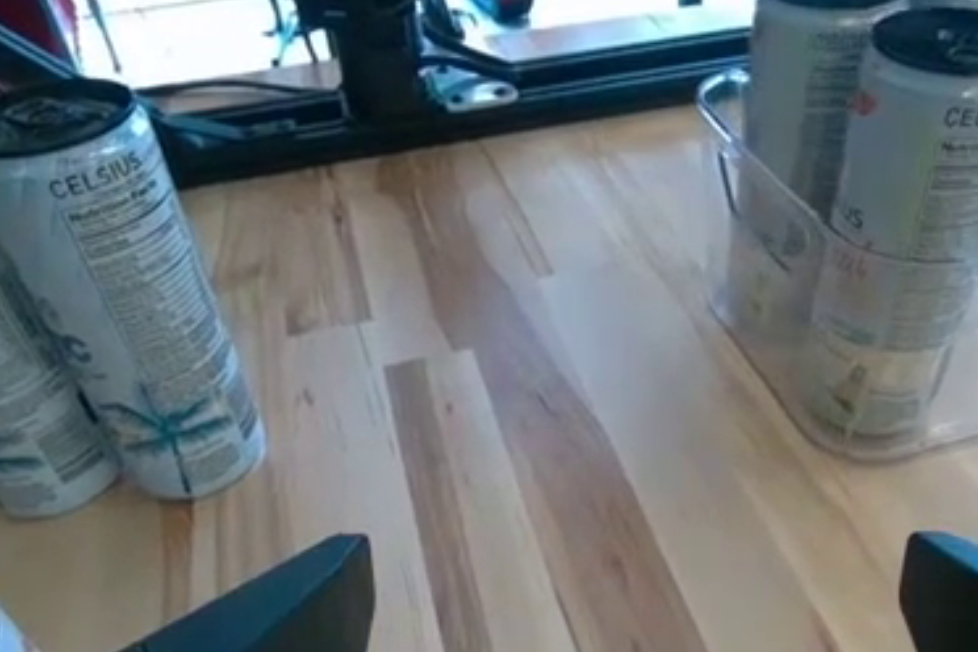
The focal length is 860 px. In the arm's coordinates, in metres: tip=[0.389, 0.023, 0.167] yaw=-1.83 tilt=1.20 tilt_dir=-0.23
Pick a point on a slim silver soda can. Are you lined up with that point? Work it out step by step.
Slim silver soda can: at (953, 67)
Spot straight below the gripper: below the image
Offset right in the image ≈ 0.106 m
Offset up in the image ≈ 0.199 m
Image right, in the arm's axes = (cos(yaw), sin(yaw)) = (cos(-1.83), sin(-1.83)) = (-0.256, -0.967)
Image up, in the arm's axes = (-sin(yaw), cos(yaw)) = (0.967, -0.256)
Move = offset right × image right + offset up × image up = 0.106 × (-0.256, -0.967) + 0.199 × (0.967, -0.256) = (0.165, -0.153) m
Target = tip + move = (0.389, 0.023) + (0.165, -0.153) = (0.554, -0.130) m
Distance to move = √(0.165² + (-0.153)²) = 0.225 m
Lined up (within 0.02 m)? 0.225 ≥ 0.02, so no
